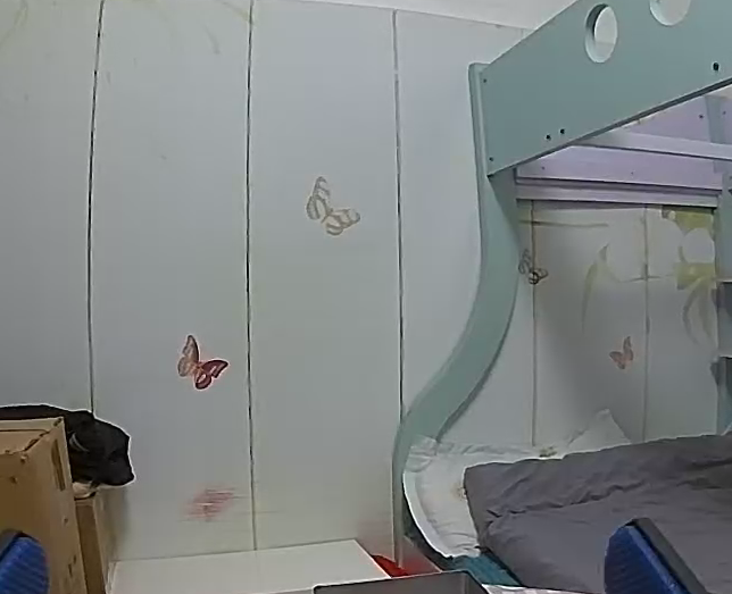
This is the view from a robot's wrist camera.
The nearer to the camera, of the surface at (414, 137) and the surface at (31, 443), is the surface at (31, 443).
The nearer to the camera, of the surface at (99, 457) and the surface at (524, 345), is the surface at (99, 457).
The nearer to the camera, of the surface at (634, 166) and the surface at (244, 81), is the surface at (244, 81).
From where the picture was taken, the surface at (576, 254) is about 6 ft away.
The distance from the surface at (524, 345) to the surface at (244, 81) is 3 ft.
